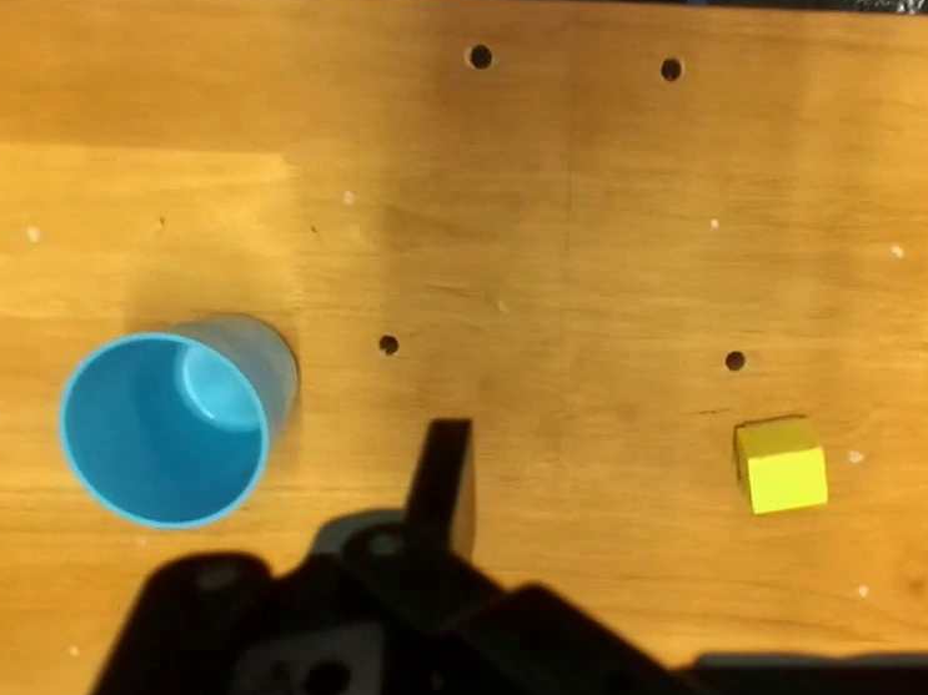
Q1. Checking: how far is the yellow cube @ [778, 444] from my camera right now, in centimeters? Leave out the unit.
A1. 41.4

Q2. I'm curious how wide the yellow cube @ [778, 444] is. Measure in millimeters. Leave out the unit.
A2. 38

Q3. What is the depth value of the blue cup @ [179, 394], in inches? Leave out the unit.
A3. 17.0

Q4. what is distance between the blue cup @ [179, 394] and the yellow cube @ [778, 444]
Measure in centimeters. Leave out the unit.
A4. 28.0

